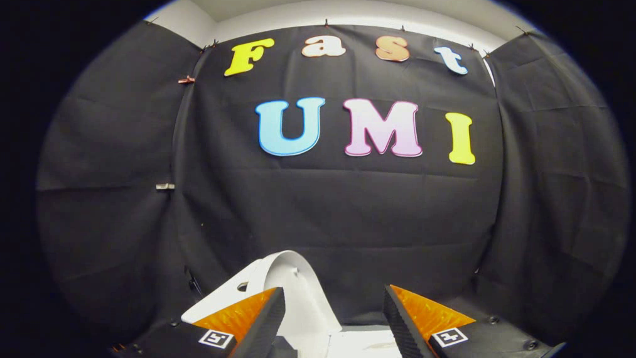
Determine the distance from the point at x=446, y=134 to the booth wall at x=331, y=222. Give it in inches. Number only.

29.6

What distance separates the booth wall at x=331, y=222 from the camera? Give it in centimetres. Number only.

87.6

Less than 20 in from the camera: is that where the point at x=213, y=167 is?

no

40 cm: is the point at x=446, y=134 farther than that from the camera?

yes

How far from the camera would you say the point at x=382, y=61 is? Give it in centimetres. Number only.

88.3

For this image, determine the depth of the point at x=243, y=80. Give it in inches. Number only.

36.3

